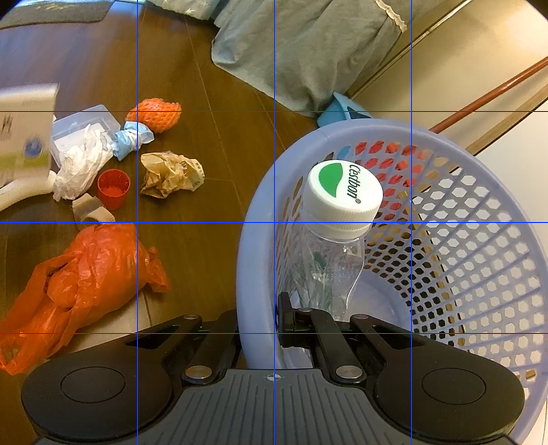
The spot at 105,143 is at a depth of 8 inches.
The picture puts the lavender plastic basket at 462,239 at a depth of 7 inches.
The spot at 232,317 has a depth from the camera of 3 inches.
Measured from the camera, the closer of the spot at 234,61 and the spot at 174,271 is the spot at 174,271.
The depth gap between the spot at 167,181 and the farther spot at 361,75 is 14 inches.
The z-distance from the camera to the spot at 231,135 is 16 inches.
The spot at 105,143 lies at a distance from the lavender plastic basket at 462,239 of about 14 inches.
